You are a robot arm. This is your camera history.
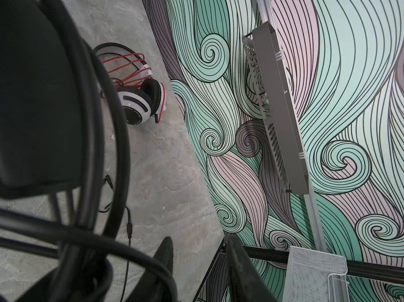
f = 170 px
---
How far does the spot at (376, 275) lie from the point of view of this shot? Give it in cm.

52.9 cm.

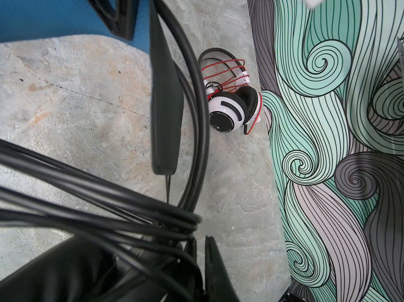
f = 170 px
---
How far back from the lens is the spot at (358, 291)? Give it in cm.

51.4 cm.

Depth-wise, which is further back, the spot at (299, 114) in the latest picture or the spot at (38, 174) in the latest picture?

The spot at (299, 114) in the latest picture.

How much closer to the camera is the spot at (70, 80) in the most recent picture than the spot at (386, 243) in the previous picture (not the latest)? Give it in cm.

23.6 cm.

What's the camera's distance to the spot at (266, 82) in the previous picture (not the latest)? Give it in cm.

40.0 cm.

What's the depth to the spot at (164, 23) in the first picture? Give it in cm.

64.0 cm.

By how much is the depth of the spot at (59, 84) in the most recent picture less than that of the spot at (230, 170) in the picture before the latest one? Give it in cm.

43.3 cm.

